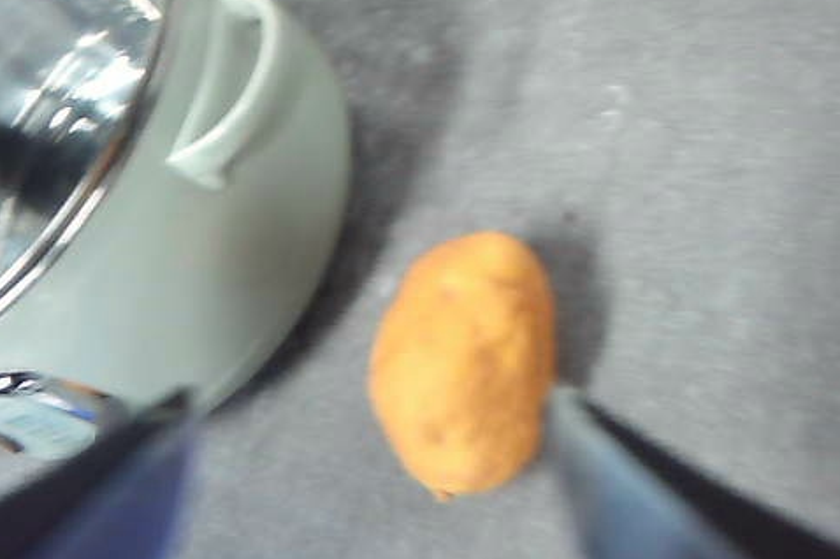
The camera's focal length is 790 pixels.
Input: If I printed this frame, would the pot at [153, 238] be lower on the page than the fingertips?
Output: No.
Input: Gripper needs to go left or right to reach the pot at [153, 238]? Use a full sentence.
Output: To center on the pot at [153, 238], the arm must translate left.
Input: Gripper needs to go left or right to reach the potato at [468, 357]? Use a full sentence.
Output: To center on the potato at [468, 357], the arm must translate right.
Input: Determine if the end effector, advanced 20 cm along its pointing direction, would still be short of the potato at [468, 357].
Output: no
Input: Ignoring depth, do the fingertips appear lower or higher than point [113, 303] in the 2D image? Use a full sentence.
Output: The fingertips are lower in the 2D image.
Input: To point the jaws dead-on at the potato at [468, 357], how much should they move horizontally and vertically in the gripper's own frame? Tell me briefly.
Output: Move 0.031 m right and 0.056 m down.
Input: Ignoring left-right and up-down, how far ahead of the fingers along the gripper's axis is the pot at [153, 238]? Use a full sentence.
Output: In the gripper's forward direction, the gap from the tips to the pot at [153, 238] measures 0.150 m.
